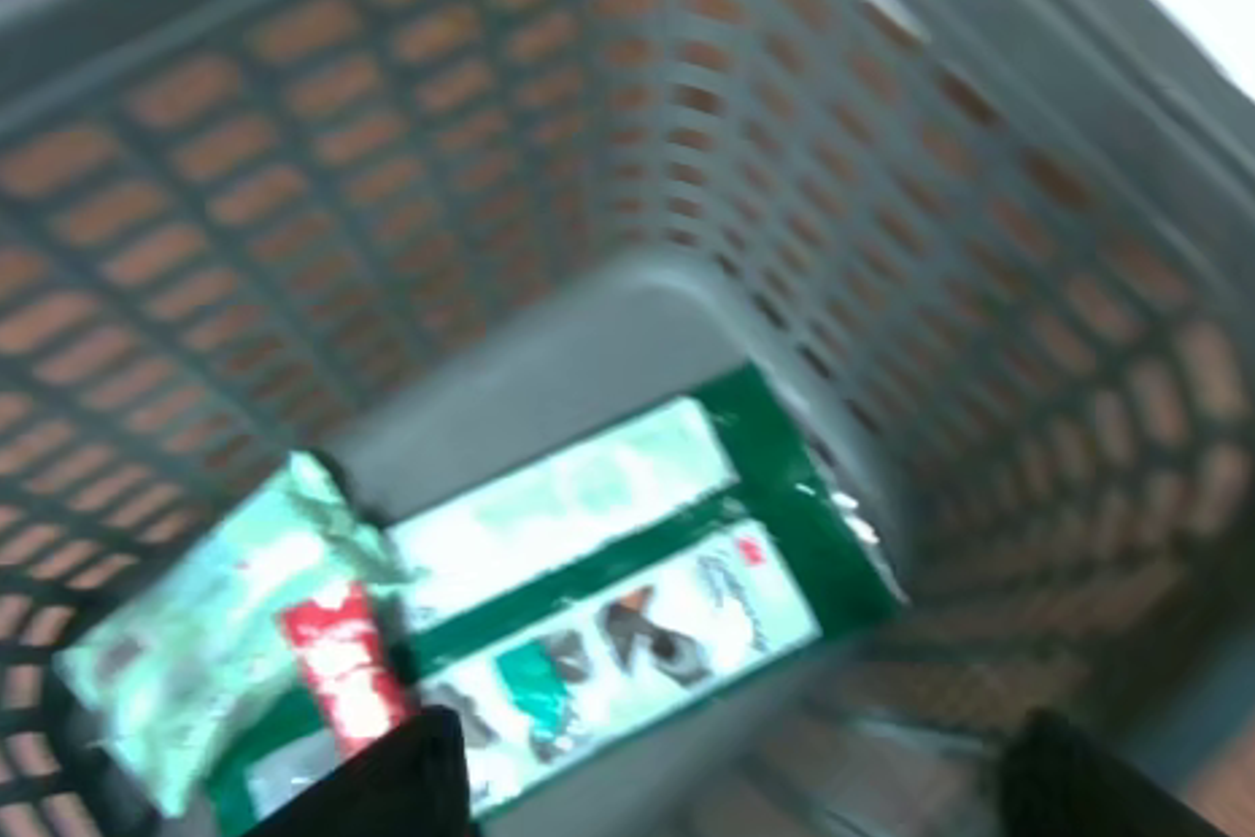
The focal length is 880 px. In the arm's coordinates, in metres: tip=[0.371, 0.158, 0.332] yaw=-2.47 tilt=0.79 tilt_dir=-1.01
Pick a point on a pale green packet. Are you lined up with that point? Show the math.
Pale green packet: at (198, 646)
Spot straight below the gripper: (644, 748)
Offset right in the picture ≈ -0.183 m
Offset up in the picture ≈ 0.036 m
Picture right, in the arm's axes = (cos(yaw), sin(yaw)) = (cos(-2.47), sin(-2.47)) = (-0.783, -0.622)
Picture up, in the arm's axes = (-sin(yaw), cos(yaw)) = (0.622, -0.783)
Move = offset right × picture right + offset up × picture up = -0.183 × (-0.783, -0.622) + 0.036 × (0.622, -0.783) = (0.166, 0.086) m
Target = tip + move = (0.371, 0.158) + (0.166, 0.086) = (0.537, 0.244) m
Length of the move = √(0.166² + 0.086²) = 0.187 m
Lined up (within 0.02 m)? 0.187 ≥ 0.02, so no
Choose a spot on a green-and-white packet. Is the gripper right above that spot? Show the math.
Green-and-white packet: at (619, 581)
Spot straight below the gripper: (644, 748)
Offset right in the picture ≈ -0.015 m
Offset up in the picture ≈ 0.072 m
Picture right, in the arm's axes = (cos(yaw), sin(yaw)) = (cos(-2.47), sin(-2.47)) = (-0.783, -0.622)
Picture up, in the arm's axes = (-sin(yaw), cos(yaw)) = (0.622, -0.783)
Move = offset right × picture right + offset up × picture up = -0.015 × (-0.783, -0.622) + 0.072 × (0.622, -0.783) = (0.057, -0.047) m
Target = tip + move = (0.371, 0.158) + (0.057, -0.047) = (0.428, 0.111) m
Length of the move = √(0.057² + (-0.047)²) = 0.074 m
Lined up (within 0.02 m)? 0.074 ≥ 0.02, so no
